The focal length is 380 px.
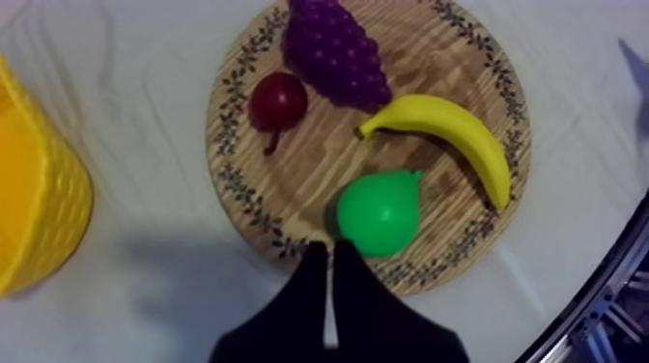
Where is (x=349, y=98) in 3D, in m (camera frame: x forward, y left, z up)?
(0.358, -0.024, 0.083)

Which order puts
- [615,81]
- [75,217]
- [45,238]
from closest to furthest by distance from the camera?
[45,238] < [75,217] < [615,81]

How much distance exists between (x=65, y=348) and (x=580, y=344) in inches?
24.23

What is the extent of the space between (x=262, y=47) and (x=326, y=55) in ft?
0.255

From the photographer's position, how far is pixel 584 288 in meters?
0.359

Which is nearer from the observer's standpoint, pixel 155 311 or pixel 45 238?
pixel 45 238

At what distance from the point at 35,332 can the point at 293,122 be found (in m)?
0.400

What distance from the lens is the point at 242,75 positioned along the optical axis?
358 mm

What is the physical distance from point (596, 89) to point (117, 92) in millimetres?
603

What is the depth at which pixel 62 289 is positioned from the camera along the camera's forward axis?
33.5 cm

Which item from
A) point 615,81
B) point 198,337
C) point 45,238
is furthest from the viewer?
point 615,81

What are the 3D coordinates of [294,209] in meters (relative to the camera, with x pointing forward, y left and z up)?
(0.351, 0.028, -0.025)

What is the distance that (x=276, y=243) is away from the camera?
1.124 ft

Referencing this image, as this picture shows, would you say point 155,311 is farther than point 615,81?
No

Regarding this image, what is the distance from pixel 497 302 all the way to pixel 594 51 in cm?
37.6

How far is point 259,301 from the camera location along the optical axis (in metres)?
0.347

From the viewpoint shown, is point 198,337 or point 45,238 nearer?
point 45,238

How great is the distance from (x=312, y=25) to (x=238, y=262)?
0.234 m

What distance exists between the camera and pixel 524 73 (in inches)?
15.34

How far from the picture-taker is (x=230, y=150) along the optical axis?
13.81 inches

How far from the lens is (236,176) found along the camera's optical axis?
1.142ft

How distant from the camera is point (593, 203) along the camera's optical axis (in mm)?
373

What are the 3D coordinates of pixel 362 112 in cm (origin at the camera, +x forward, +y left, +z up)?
(36.8, -3.9, 7.1)
